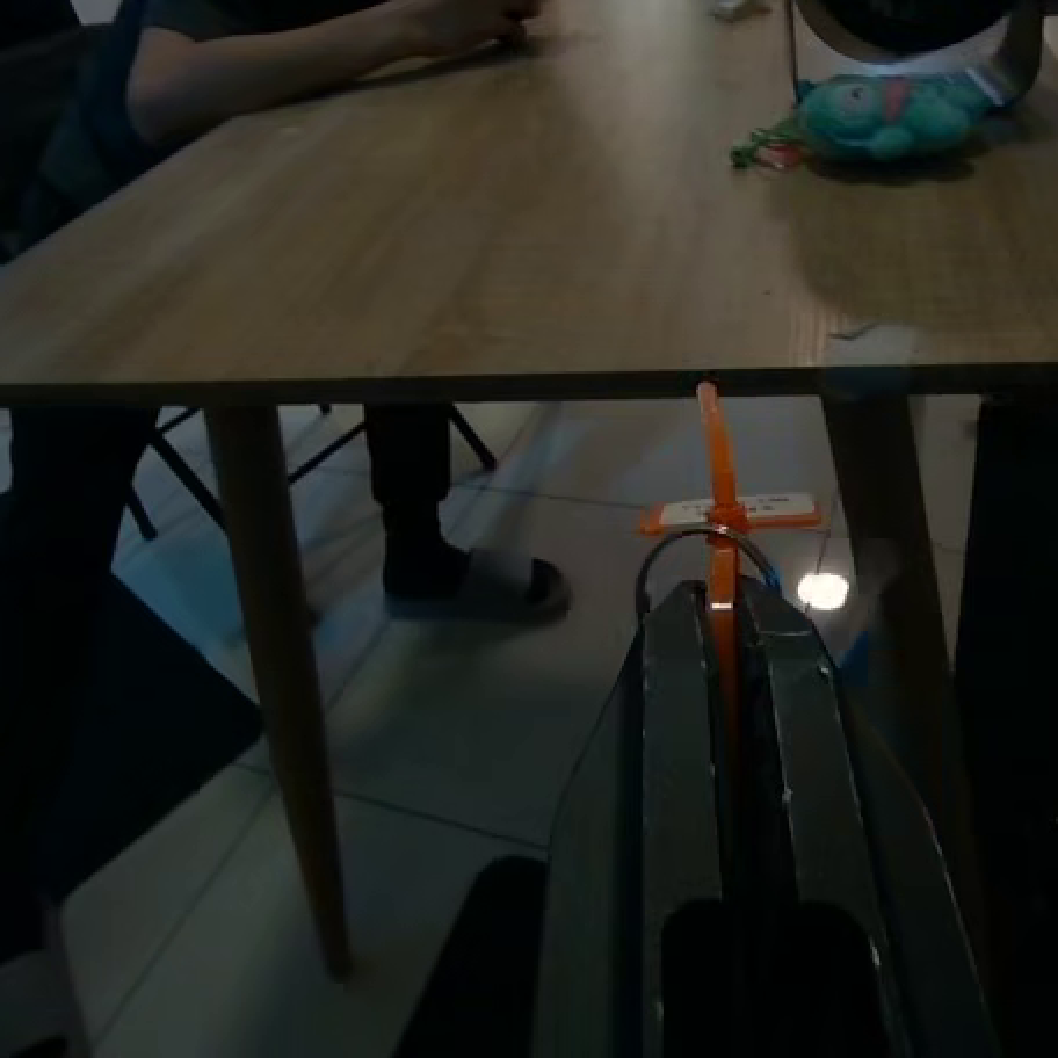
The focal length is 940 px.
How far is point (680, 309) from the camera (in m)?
0.418
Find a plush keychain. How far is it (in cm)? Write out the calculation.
Location: (848, 117)
Edges: (859, 74), (864, 162)
Size in pixels = sqrt((864 - 859)^2 + (162 - 74)^2) = 88 px
Physical size: about 4.4 cm
Distance from the camera = focal length * physical size / size in pixels = 940 * 4.4 / 88 = 47.0 cm
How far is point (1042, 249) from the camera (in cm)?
41.5
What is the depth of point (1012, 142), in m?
0.510
